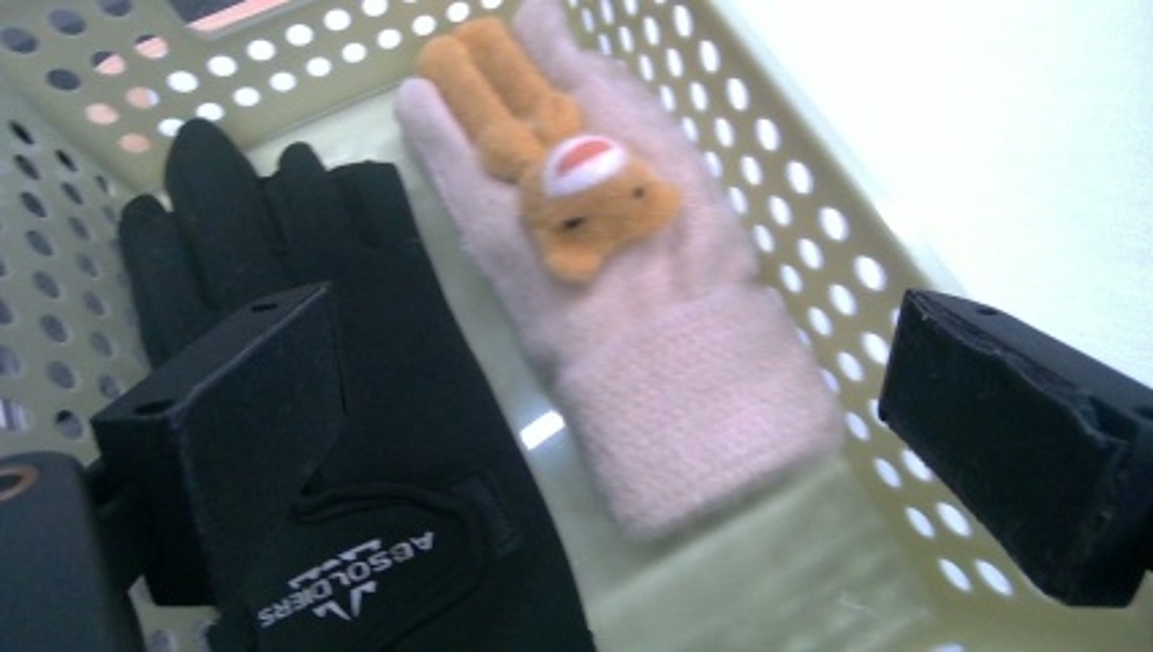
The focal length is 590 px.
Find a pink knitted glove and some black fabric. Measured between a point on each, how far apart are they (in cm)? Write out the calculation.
Pink knitted glove: pixel (667, 351), depth ≈ 15.9 cm
Black fabric: pixel (311, 224), depth ≈ 19.5 cm
Gap across the image ≈ 11.9 cm
Depth gap = 19.5 - 15.9 = 3.6 cm
Straight-line distance = √(gap across the image² + depth gap²) = √(11.9² + 3.6²) = 12.4 cm
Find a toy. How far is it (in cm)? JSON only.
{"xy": [599, 202], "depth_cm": 15.6}
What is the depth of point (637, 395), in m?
0.16
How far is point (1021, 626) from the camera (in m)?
0.14
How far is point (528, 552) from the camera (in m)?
0.16
